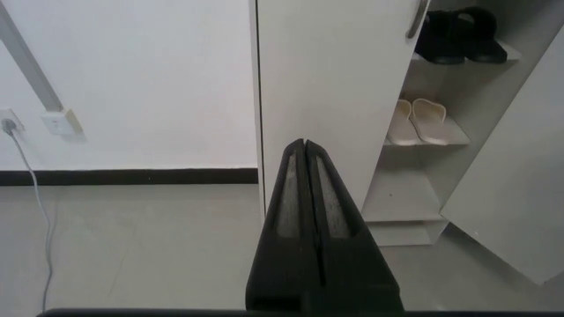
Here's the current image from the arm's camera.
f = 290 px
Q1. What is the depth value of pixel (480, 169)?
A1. Around 566 mm.

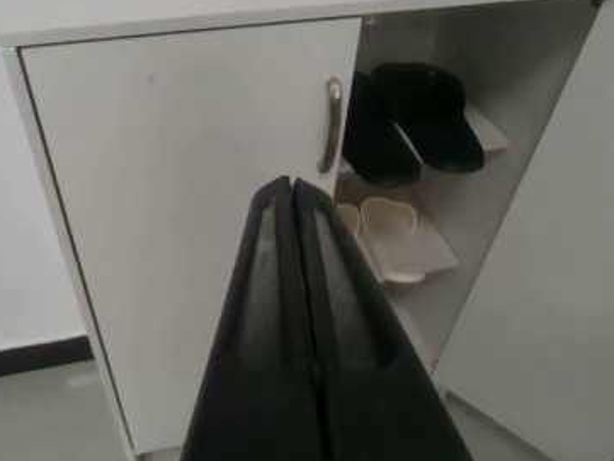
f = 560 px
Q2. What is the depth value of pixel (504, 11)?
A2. Around 572 mm.

